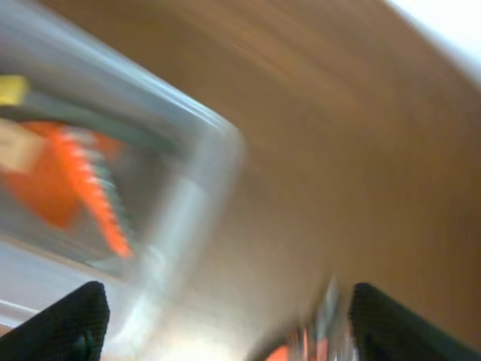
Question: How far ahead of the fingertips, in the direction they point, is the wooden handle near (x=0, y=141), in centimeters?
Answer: Around 17.8 centimeters to go.

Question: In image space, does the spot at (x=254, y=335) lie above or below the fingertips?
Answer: The spot at (x=254, y=335) appears below the fingertips in the 2D image.

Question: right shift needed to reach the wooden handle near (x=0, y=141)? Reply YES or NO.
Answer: NO

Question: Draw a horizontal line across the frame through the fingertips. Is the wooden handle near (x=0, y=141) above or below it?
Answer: In the frame, the wooden handle near (x=0, y=141) is above the fingertips.

